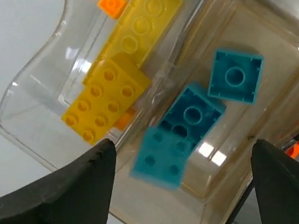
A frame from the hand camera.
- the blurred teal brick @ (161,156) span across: 3.5 centimetres
